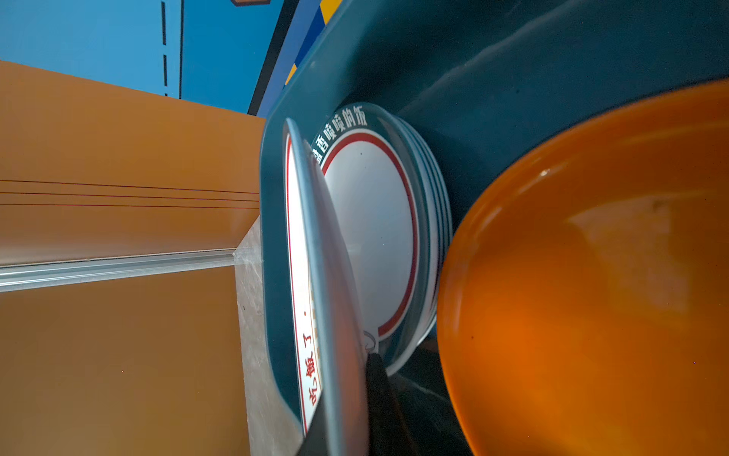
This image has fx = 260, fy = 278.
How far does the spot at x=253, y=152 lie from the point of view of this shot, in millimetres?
366 mm
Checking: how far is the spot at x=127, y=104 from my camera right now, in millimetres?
251 mm
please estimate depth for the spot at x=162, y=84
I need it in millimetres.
239 mm
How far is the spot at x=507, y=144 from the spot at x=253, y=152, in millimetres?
328 mm
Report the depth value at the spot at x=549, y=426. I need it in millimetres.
102 mm
